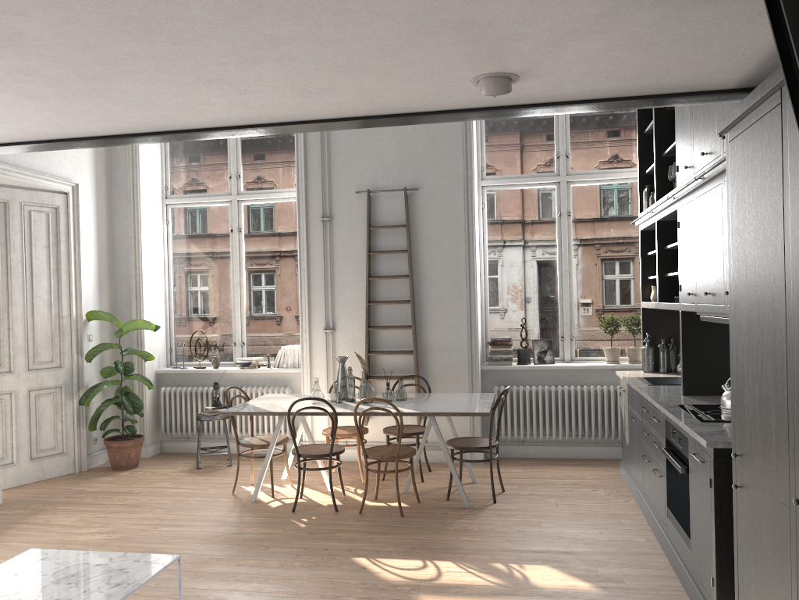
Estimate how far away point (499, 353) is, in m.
7.238
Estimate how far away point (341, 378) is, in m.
6.137
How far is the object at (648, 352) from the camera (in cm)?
622.2
